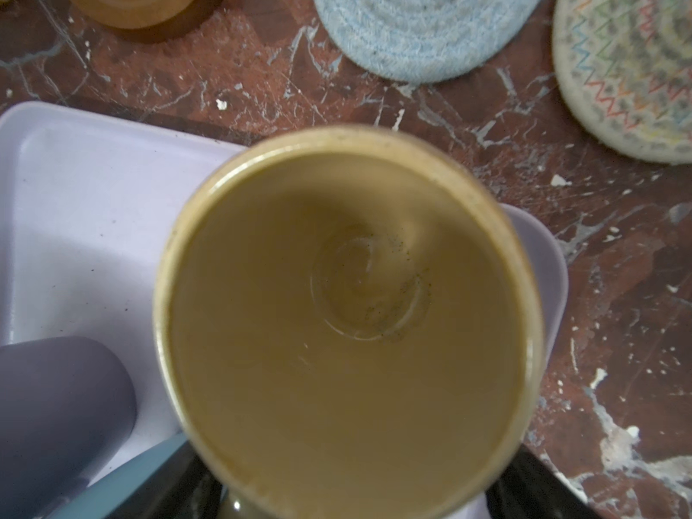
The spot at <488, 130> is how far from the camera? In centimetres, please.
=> Roughly 13.8 cm from the viewpoint.
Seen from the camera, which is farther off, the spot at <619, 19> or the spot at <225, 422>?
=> The spot at <619, 19> sits farther back.
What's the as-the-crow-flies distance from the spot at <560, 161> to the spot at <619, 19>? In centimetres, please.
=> The distance is about 5.4 cm.
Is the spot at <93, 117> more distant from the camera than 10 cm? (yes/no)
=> yes
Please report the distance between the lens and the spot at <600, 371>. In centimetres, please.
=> The camera is 13.9 cm from the spot at <600, 371>.
